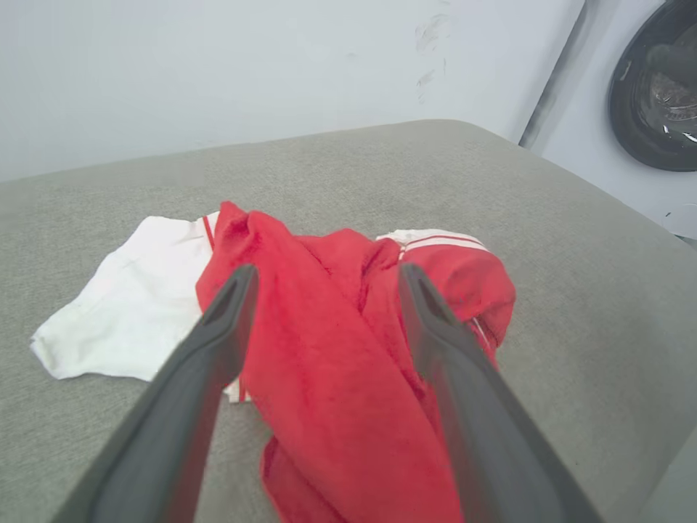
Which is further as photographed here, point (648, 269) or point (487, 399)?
point (648, 269)

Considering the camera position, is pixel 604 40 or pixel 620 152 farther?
pixel 620 152

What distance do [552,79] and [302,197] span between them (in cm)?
103.2

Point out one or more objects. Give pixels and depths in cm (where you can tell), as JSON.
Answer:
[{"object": "dark round door", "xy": [674, 109]}, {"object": "red cloth", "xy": [314, 363], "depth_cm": 18.1}]

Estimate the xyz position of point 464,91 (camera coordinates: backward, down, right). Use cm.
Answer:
(-85.1, -41.5, 28.1)

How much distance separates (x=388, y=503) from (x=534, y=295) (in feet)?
0.757

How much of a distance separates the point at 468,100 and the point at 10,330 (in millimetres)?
957

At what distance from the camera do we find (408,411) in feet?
0.542

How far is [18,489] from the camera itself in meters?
0.157

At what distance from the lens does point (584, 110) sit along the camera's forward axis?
1024 mm

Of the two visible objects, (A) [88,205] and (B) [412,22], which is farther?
(B) [412,22]

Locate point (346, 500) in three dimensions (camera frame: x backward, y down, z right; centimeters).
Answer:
(-15.2, 10.2, -0.1)

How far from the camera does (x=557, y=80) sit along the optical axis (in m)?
1.008

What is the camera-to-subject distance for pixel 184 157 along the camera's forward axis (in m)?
0.413

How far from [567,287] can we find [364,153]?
0.928 ft

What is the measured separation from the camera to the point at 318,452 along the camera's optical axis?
162 mm

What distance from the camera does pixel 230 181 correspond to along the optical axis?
371 millimetres

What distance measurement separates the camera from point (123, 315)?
22.0cm
